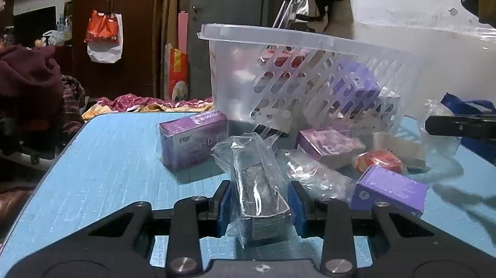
Image question: is the purple box @ column 188, row 138 up or down from the white perforated basket @ column 277, row 78?
Answer:
Down
Would you say the purple box @ column 188, row 138 is wider than 0.02 meters? Yes or no?
Answer:
Yes
Across the image, toward the purple box @ column 188, row 138, which way does the white perforated basket @ column 277, row 78 need to go? Left or right?
Answer:
Left
